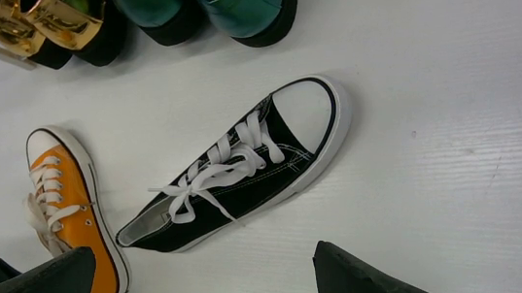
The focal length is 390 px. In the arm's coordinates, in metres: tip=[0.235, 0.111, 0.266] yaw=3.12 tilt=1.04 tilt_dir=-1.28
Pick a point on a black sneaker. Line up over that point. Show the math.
Black sneaker: at (285, 142)
Going straight down, the gripper lands at: (333, 241)
Gap right in the picture ≈ -0.028 m
Gap up in the picture ≈ 0.089 m
Picture right, in the arm's axes = (cos(yaw), sin(yaw)) = (cos(3.12), sin(3.12)) = (-1.000, 0.022)
Picture up, in the arm's axes = (-sin(yaw), cos(yaw)) = (-0.022, -1.000)
Move = gap right × picture right + gap up × picture up = -0.028 × (-1.000, 0.022) + 0.089 × (-0.022, -1.000) = (0.026, -0.090) m
Target = tip + move = (0.235, 0.111) + (0.026, -0.090) = (0.261, 0.021) m
Length of the move = √(0.026² + (-0.090)²) = 0.094 m
Lined up before moving (within 0.02 m)? 0.094 ≥ 0.02, so no
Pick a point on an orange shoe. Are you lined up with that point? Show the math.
Orange shoe: at (64, 213)
Going straight down, the gripper lands at: (333, 241)
Gap right in the picture ≈ -0.296 m
Gap up in the picture ≈ 0.036 m
Picture right, in the arm's axes = (cos(yaw), sin(yaw)) = (cos(3.12), sin(3.12)) = (-1.000, 0.022)
Picture up, in the arm's axes = (-sin(yaw), cos(yaw)) = (-0.022, -1.000)
Move = gap right × picture right + gap up × picture up = -0.296 × (-1.000, 0.022) + 0.036 × (-0.022, -1.000) = (0.295, -0.043) m
Target = tip + move = (0.235, 0.111) + (0.295, -0.043) = (0.530, 0.068) m
Length of the move = √(0.295² + (-0.043)²) = 0.298 m
Lined up (within 0.02 m)? 0.298 ≥ 0.02, so no
